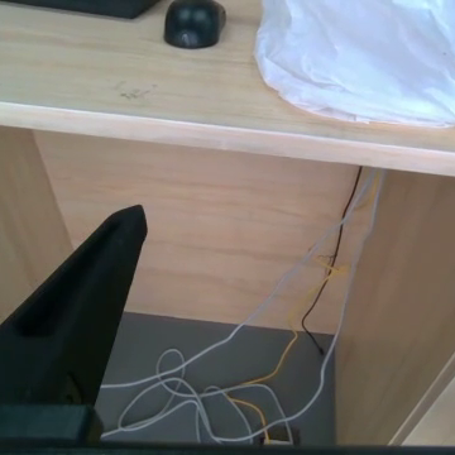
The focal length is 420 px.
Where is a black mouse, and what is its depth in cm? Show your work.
Location: (194, 19)
Edges: (164, 24), (224, 24)
Size in pixels = 224 − 164 = 60 px
Actual size ≈ 5.7 cm
Depth = focal length × actual size ÷ size in pixels = 420 × 5.7 ÷ 60 = 39.9 cm
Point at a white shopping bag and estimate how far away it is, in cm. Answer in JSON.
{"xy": [444, 57], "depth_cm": 25.6}
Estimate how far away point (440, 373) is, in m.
0.508
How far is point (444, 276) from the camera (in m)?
0.524
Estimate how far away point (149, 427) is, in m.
1.044
